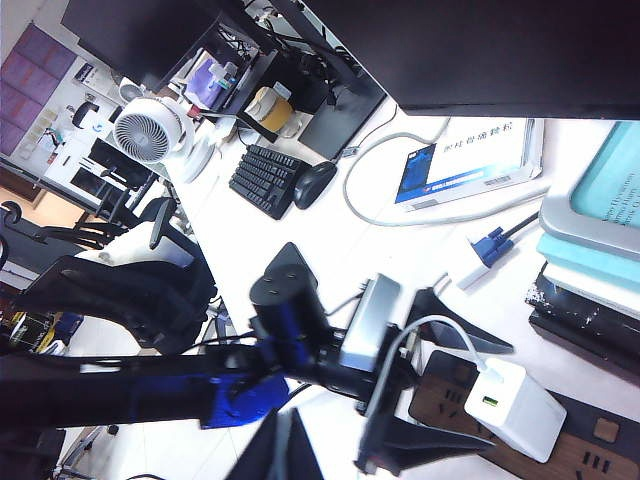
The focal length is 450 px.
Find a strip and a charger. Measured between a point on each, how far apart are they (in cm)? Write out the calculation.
Strip: pixel (580, 446), depth ≈ 32.5 cm
Charger: pixel (514, 407), depth ≈ 30.6 cm
Difference across the image ≈ 6.5 cm
Depth difference = 32.5 - 30.6 = 1.9 cm
Total distance = √(difference across the image² + depth difference²) = √(6.5² + 1.9²) = 6.8 cm
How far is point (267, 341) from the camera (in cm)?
41.6
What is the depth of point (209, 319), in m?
2.214
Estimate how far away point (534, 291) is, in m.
0.392
